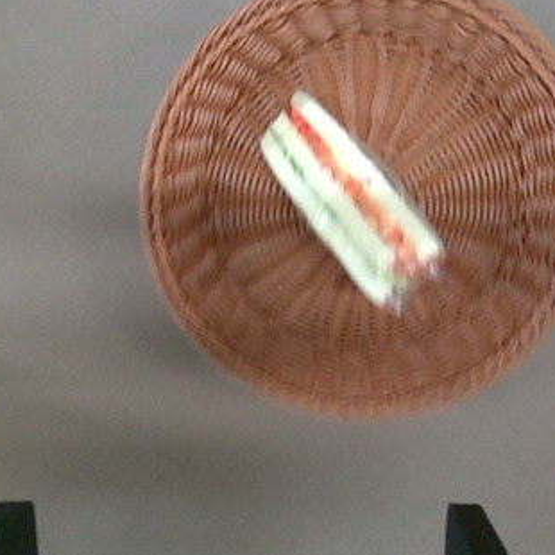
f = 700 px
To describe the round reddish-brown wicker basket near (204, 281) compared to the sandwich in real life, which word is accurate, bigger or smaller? bigger
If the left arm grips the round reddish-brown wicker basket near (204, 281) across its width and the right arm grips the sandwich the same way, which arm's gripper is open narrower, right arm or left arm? right arm
